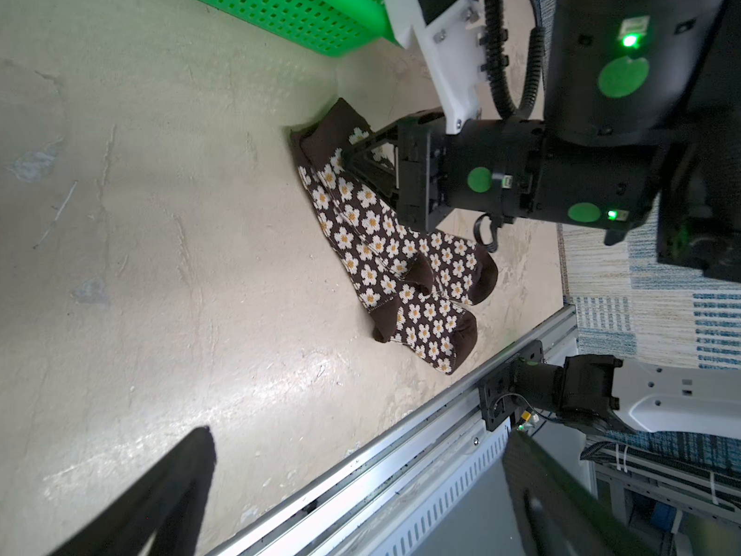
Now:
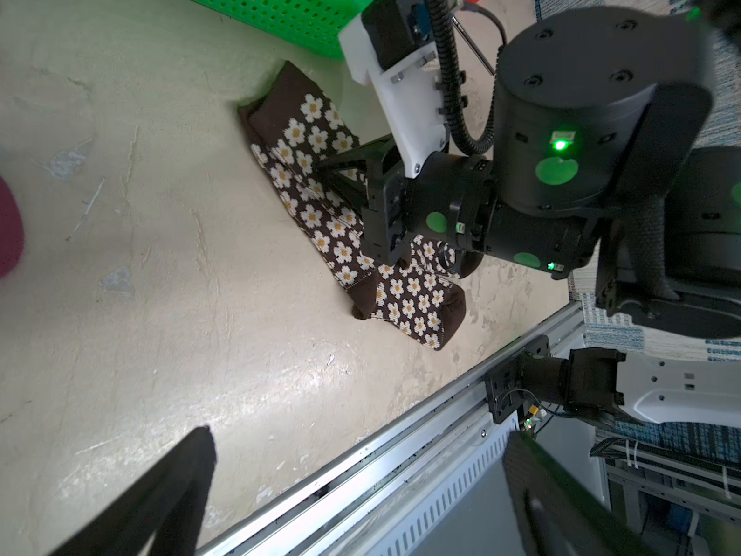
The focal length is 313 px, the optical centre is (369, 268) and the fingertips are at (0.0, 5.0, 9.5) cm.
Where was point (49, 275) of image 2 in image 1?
[13, 287]
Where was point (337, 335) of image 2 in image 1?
[328, 345]
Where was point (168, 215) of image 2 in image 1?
[148, 220]
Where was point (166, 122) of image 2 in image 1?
[146, 120]
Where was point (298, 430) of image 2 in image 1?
[286, 445]
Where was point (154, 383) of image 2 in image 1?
[130, 401]
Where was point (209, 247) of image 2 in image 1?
[193, 255]
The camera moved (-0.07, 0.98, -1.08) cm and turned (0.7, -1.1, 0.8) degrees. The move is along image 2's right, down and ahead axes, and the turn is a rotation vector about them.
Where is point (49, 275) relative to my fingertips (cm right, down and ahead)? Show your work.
Same point in image 1: (13, 287)
Lens distortion: small
Corrected for the turn = (13, 287) rotated by (-0.7, 1.1, -0.8) degrees = (26, 295)
Disparity in x = 26 - 49 = -23 px
Pixels from centre = 26 - 369 = -343 px
Depth = (focal length * move right - pixels from centre * move ahead) / disparity = (313 * (-0.07) - (-343) * (-1.08)) / (-23) = (-21.91 - 370.44) / (-23) = -392.35 / (-23) = 17.1 cm
Right of the camera = (x - centre x) * depth / focal length = (49 - 369) * 17.1 / 313 = -17.5 cm
Down from the camera = (y - centre y) * depth / focal length = (275 - 268) * 17.1 / 313 = 0.4 cm
Offset = (right, down, depth) - fingertips = (-17.5, 0.4, 17.1) - (0.0, 5.0, 9.5) = (-17.5, -4.6, 7.6) cm
Is that point where the fingertips would close? no
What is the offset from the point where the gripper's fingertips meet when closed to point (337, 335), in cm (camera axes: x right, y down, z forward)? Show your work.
Same point in image 1: (328, 345)
Lens distortion: small
Corrected for the turn = (328, 345) rotated by (-0.7, 1.1, -0.8) degrees = (335, 349)
Disparity in y = 349 - 335 = 14 px
Pixels from centre = 349 - 268 = 81 px
Depth = (focal length * move down - pixels from centre * move ahead) / disparity = (313 * 0.98 - 81 * (-1.08)) / 14 = (306.74 - (-87.48)) / 14 = 394.22 / 14 = 28.2 cm
Right of the camera ~ -2.9 cm
Down from the camera ~ 5.6 cm
Offset = (right, down, depth) - fingertips = (-2.9, 5.6, 28.2) - (0.0, 5.0, 9.5) = (-2.9, 0.6, 18.7) cm
Is that point where the fingertips would close? no
